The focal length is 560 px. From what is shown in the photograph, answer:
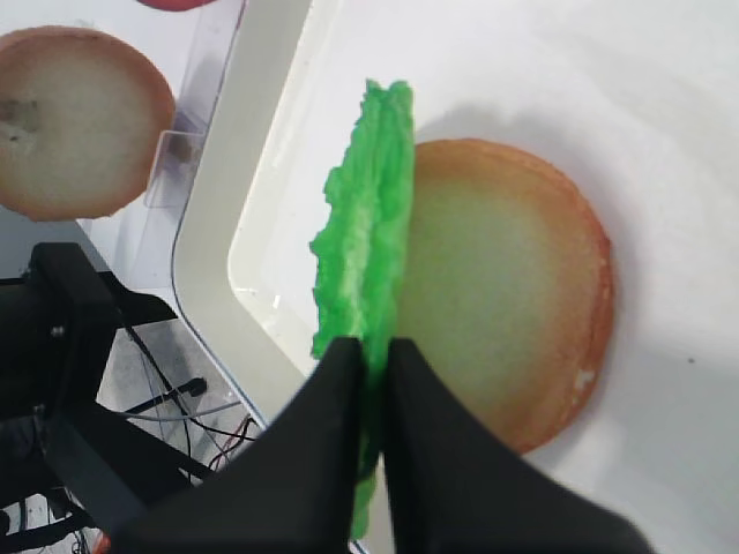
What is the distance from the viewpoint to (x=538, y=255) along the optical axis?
159 mm

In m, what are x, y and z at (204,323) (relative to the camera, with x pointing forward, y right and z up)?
(0.263, -0.078, -0.030)

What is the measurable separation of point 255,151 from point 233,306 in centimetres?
7.6

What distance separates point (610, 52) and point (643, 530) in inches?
5.30

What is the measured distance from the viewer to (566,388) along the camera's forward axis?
0.514ft

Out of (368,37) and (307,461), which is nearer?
(307,461)

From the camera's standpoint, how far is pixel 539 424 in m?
0.162

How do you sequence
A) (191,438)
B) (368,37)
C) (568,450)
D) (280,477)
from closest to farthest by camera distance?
1. (280,477)
2. (568,450)
3. (368,37)
4. (191,438)

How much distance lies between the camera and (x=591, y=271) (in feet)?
0.494

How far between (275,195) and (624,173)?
0.152 meters

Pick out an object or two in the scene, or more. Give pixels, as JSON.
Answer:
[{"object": "lettuce", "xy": [364, 221]}]

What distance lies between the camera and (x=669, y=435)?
0.155 meters

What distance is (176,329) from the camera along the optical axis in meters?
2.138

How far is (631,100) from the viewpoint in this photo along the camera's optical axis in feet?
0.514

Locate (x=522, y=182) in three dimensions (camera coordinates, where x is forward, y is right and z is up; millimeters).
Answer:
(160, 42, 22)

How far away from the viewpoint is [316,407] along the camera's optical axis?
88 millimetres

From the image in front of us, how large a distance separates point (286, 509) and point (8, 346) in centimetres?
39.7

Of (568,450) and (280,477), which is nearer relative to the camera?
(280,477)
